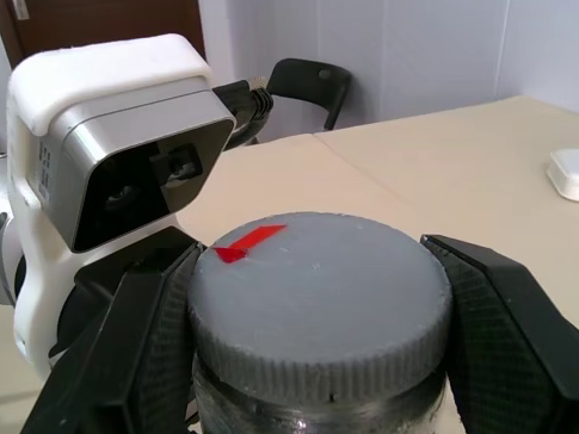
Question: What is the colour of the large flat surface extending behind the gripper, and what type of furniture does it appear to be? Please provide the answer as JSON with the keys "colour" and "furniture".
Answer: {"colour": "beige", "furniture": "table"}

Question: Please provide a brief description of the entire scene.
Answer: A pair of black gripper jaws is positioned around a container with a ribbed grey lid that bears a red mark. To the left is a silver, camera-like device with a dark glossy front, held in a white mount. A beige table extends behind them, with a black chair, a pale wall and part of a brown door in the background.

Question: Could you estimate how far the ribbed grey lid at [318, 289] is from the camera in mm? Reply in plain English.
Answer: Measured from the camera, the ribbed grey lid at [318, 289] is 83 mm away.

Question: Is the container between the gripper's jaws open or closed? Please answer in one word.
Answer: Closed

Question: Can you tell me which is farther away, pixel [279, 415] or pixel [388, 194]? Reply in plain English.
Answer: Comparing how far pixel [279, 415] and pixel [388, 194] are from the camera, the farther is pixel [388, 194].

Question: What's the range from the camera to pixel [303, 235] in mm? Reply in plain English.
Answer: The image puts pixel [303, 235] at a depth of 99 mm.

